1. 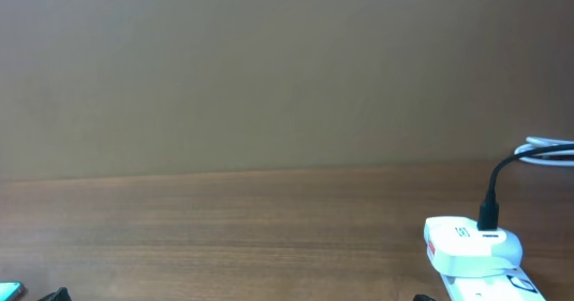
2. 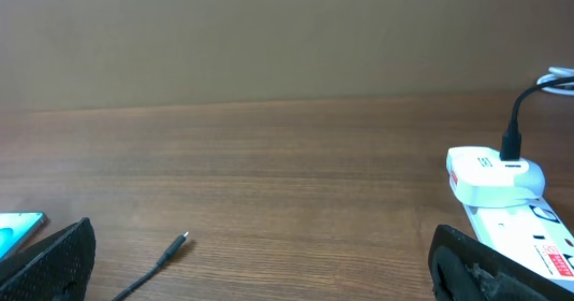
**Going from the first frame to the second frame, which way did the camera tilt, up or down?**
down

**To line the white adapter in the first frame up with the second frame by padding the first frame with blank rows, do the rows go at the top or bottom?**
bottom

